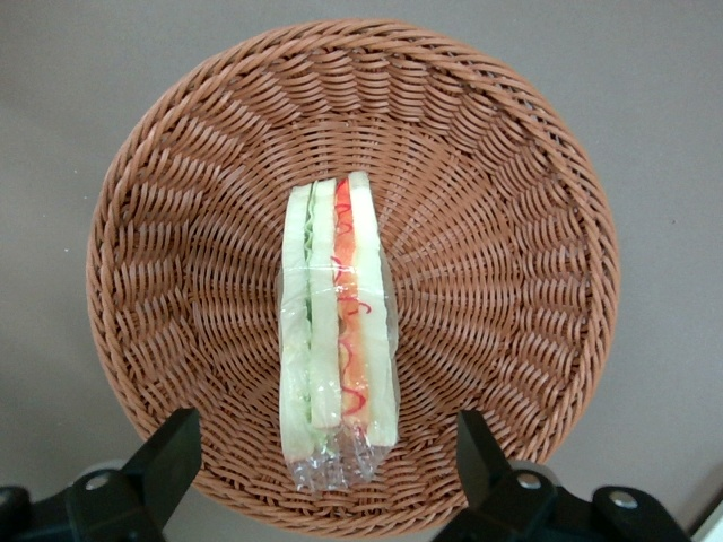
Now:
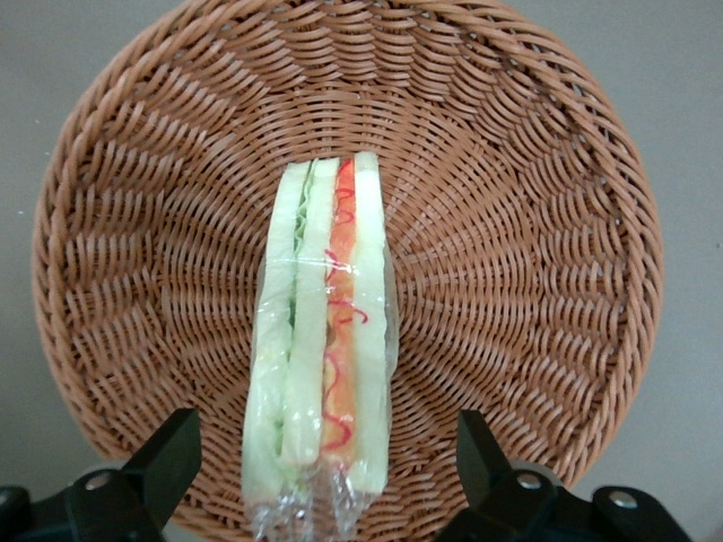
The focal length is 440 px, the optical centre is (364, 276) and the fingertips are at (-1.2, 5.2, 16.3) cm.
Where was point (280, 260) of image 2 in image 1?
[295, 268]
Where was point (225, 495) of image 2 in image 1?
[263, 478]
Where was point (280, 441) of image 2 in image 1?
[309, 411]
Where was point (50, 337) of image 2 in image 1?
[105, 352]
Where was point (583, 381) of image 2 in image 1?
[563, 349]
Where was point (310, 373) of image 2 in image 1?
[328, 355]
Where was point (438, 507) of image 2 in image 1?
[450, 473]
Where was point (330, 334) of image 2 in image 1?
[341, 324]
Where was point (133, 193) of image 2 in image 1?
[164, 225]
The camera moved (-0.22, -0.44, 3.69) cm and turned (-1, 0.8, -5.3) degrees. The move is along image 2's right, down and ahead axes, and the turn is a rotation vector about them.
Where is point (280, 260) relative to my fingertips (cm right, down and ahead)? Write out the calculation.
Same point in image 1: (295, 268)
Lens distortion: small
With the camera's turn undone = (295, 268) rotated by (1, -0.8, 5.3) degrees = (290, 254)
Disparity in x = 290 - 280 = 10 px
Pixels from centre = 290 - 364 = -74 px
Depth = (focal length * move right - pixels from centre * move ahead) / disparity = (440 * (-0.22) - (-74) * 3.69) / 10 = (-96.8 - (-273.06)) / 10 = 176.26 / 10 = 17.6 cm
Right of the camera = (x - centre x) * depth / focal length = (280 - 364) * 17.6 / 440 = -3.4 cm
Down from the camera = (y - centre y) * depth / focal length = (260 - 276) * 17.6 / 440 = -0.6 cm
Offset = (right, down, depth) - fingertips = (-3.4, -0.6, 17.6) - (-1.2, 5.2, 16.3) = (-2.2, -5.8, 1.3) cm
Between the fingers? no
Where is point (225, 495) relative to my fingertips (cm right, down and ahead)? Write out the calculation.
Same point in image 1: (263, 478)
Lens distortion: small
With the camera's turn undone = (263, 478) rotated by (1, -0.8, 5.3) degrees = (239, 459)
Disparity in y = 459 - 495 = -36 px
Pixels from centre = 459 - 276 = 183 px
Depth = (focal length * move down - pixels from centre * move ahead) / disparity = (440 * (-0.44) - 183 * 3.69) / (-36) = (-193.6 - 675.27) / (-36) = -868.87 / (-36) = 24.1 cm
Right of the camera = (x - centre x) * depth / focal length = (225 - 364) * 24.1 / 440 = -7.6 cm
Down from the camera = (y - centre y) * depth / focal length = (495 - 276) * 24.1 / 440 = 12.0 cm
Offset = (right, down, depth) - fingertips = (-7.6, 12.0, 24.1) - (-1.2, 5.2, 16.3) = (-6.4, 6.8, 7.8) cm
Between the fingers? no
